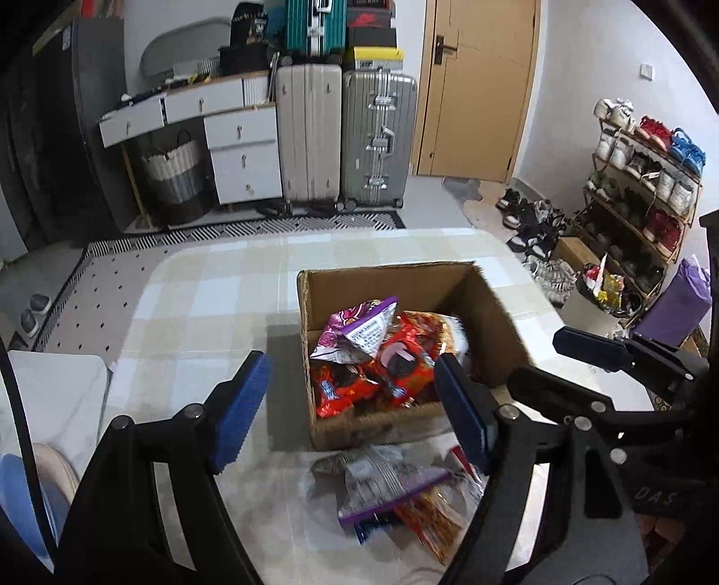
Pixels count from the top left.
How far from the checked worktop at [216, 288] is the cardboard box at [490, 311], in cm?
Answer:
Around 43.5 cm
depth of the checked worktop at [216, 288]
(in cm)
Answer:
Around 44.8 cm
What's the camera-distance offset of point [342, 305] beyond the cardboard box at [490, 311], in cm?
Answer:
Around 5.0 cm
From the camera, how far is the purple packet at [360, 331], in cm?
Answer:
Around 29.2 cm
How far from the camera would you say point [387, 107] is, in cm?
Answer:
Around 124.7 cm
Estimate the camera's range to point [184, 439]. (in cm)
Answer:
Around 6.1 cm
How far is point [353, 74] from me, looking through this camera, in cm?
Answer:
Around 112.7 cm
